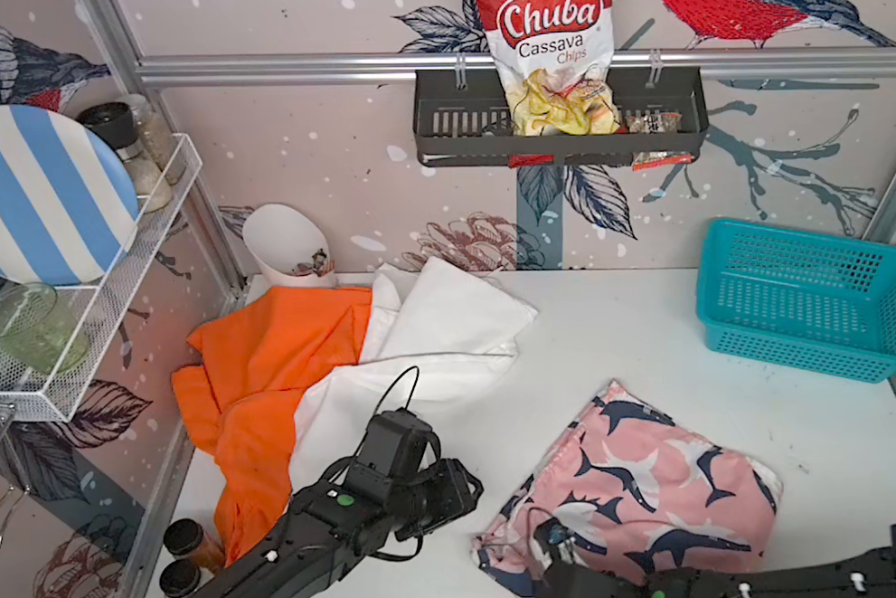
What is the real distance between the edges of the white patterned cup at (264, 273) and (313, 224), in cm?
12.1
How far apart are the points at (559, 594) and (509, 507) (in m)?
0.300
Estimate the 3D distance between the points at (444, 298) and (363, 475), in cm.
53.3
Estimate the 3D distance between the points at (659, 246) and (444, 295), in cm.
41.9
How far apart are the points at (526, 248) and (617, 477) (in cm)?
48.4
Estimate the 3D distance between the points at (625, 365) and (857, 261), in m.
0.460
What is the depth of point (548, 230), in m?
1.225
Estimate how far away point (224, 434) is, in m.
0.969
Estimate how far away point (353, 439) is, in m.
0.969
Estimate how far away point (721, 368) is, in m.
1.098
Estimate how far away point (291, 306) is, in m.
1.101
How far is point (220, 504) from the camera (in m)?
0.930
